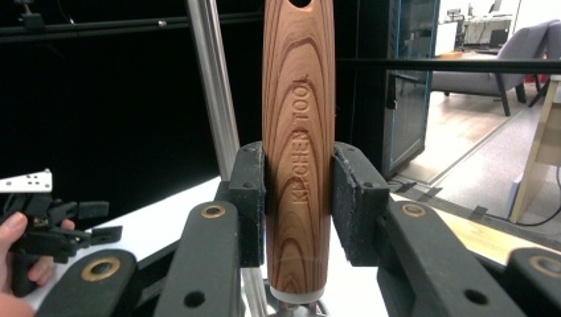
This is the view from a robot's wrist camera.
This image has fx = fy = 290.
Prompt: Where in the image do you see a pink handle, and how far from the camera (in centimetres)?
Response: Pink handle not found.

